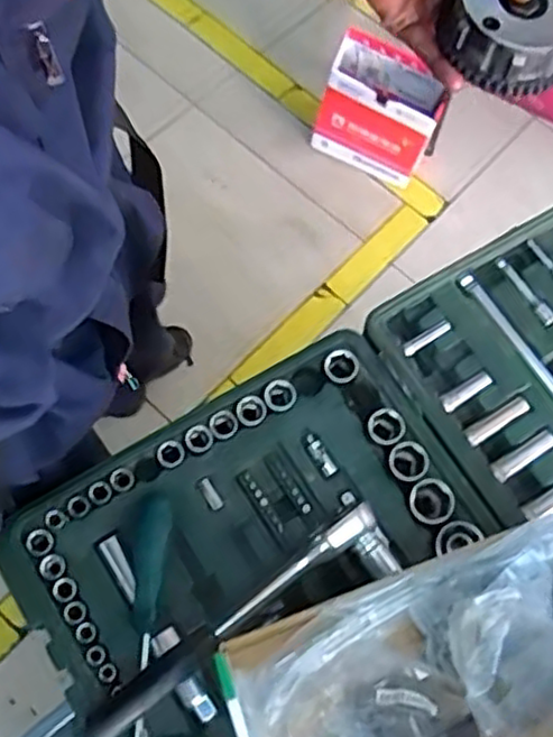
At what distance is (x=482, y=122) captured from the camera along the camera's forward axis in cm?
171.0

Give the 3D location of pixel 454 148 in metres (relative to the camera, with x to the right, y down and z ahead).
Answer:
(0.406, -0.499, 1.711)

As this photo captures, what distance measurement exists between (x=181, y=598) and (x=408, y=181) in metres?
1.247

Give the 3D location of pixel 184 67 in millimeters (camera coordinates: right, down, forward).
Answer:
(-199, -654, 1669)

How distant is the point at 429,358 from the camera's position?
0.644 metres

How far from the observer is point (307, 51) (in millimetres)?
1734

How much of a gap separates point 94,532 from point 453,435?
0.292 metres

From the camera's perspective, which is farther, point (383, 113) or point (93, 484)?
point (383, 113)

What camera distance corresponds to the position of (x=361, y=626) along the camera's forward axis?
0.518 meters

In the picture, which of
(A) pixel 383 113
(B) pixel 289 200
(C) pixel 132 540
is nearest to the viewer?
(C) pixel 132 540

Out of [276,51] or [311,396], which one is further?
[276,51]

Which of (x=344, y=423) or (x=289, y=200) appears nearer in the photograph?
(x=344, y=423)

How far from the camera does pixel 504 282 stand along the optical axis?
66.9 cm

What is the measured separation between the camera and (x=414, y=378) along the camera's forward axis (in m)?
0.619

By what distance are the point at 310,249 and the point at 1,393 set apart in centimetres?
126.6

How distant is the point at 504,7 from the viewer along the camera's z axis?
0.464 m

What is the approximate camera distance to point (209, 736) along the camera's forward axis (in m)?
0.522

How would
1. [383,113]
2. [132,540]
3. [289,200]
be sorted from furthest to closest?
[289,200]
[383,113]
[132,540]

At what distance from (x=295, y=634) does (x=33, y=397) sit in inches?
9.02

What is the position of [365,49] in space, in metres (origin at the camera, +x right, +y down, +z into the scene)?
(0.177, -0.632, 1.512)

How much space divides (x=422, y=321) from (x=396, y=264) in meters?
0.974

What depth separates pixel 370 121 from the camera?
1.500 metres

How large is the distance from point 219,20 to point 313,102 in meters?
0.269
